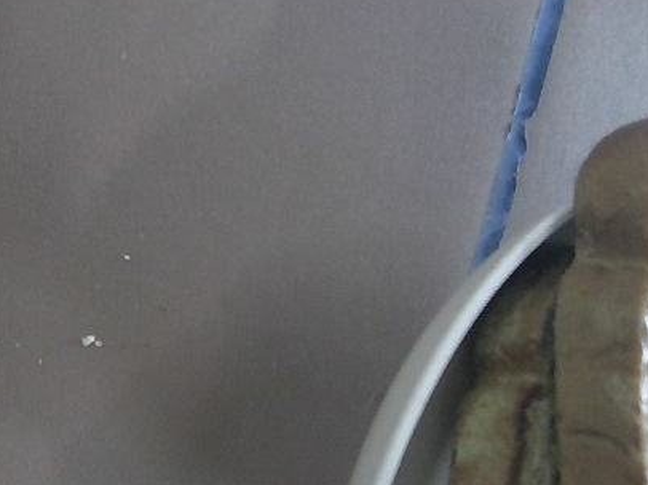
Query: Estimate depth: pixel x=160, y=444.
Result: 20.7 cm
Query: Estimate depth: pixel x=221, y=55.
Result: 20.7 cm
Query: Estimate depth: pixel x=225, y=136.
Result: 21.0 cm
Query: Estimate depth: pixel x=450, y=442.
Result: 15.4 cm
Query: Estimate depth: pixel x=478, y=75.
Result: 24.9 cm
